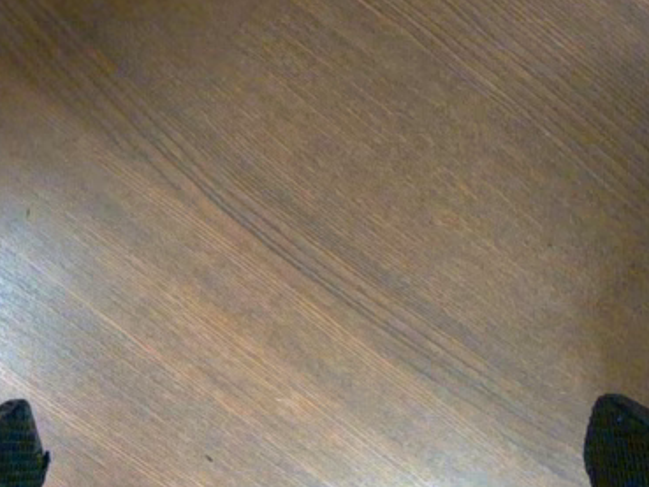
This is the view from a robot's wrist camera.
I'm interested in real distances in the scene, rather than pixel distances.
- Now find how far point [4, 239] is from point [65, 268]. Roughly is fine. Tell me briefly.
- Straight line: 5 cm.
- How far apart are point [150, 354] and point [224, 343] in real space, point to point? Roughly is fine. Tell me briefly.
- Just about 5 cm.
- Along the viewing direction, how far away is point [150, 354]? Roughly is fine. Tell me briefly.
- 39 cm, roughly.
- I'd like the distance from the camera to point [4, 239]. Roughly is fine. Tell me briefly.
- Roughly 38 cm.
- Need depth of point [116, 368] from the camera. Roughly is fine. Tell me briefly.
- The depth is 39 cm.
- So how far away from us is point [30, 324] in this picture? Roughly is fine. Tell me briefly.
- Roughly 39 cm.
